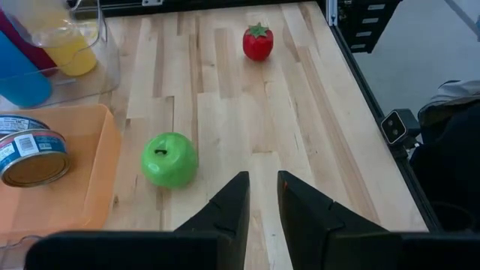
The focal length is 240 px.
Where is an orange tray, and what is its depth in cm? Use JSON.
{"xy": [62, 205], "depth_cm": 36.2}
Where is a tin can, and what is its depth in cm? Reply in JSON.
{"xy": [34, 156], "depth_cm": 32.3}
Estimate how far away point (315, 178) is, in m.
0.379
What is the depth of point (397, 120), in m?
0.377
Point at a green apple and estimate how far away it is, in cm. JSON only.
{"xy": [169, 154], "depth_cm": 32.9}
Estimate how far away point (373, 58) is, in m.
1.757
